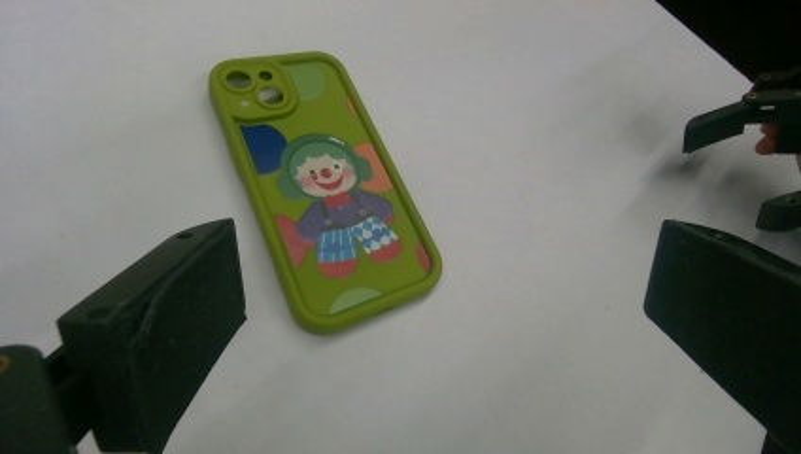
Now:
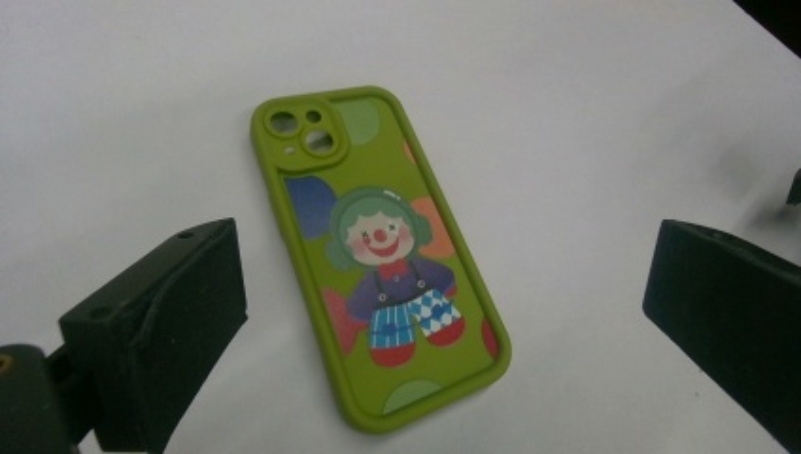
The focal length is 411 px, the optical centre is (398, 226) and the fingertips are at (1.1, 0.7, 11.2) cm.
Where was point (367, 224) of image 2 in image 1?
[314, 164]
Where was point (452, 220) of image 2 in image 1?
[390, 161]
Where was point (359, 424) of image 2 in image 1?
[310, 322]
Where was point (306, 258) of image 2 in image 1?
[261, 190]
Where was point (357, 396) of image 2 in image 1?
[307, 300]
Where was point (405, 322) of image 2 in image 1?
[348, 242]
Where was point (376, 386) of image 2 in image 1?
[324, 292]
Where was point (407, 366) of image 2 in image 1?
[350, 276]
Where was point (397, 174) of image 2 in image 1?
[341, 124]
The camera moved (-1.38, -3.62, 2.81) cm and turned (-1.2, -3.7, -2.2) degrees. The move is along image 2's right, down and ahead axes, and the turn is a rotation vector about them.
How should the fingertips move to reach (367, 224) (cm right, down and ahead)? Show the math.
In image 1: (314, 164)
Lens distortion: small
Corrected for the turn = (314, 164) rotated by (1.2, 3.7, 2.2) degrees = (344, 153)
Shift in y = 153 - 224 = -71 px
Pixels from centre = 153 - 226 = -73 px
Depth = (focal length · move down - pixels from centre · move ahead) / shift = (411 · (-3.62) - (-73) · 2.81) / (-71) = (-1487.82 - (-205.13)) / (-71) = -1282.69 / (-71) = 18.1 cm
Right of the camera = (x - centre x) · depth / focal length = (367 - 398) · 18.1 / 411 = -1.4 cm
Down from the camera = (y - centre y) · depth / focal length = (224 - 226) · 18.1 / 411 = -0.1 cm
From the fingertips = (right, down, depth) - fingertips = (-1.4, -0.1, 18.1) - (1.1, 0.7, 11.2) = (-2.5, -0.8, 6.9) cm
If I closed now, would that point be between the fingertips? no
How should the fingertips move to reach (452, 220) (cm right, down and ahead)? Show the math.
In image 1: (390, 161)
Lens distortion: small
Corrected for the turn = (390, 161) rotated by (1.2, 3.7, 2.2) degrees = (419, 152)
Shift in y = 152 - 220 = -68 px
Pixels from centre = 152 - 226 = -74 px
Depth = (focal length · move down - pixels from centre · move ahead) / shift = (411 · (-3.62) - (-74) · 2.81) / (-68) = (-1487.82 - (-207.94)) / (-68) = -1279.88 / (-68) = 18.8 cm
Right of the camera = (x - centre x) · depth / focal length = (452 - 398) · 18.8 / 411 = 2.5 cm
Down from the camera = (y - centre y) · depth / focal length = (220 - 226) · 18.8 / 411 = -0.3 cm
From the fingertips = (right, down, depth) - fingertips = (2.5, -0.3, 18.8) - (1.1, 0.7, 11.2) = (1.4, -1.0, 7.6) cm
If I closed now, would that point be between the fingertips? no
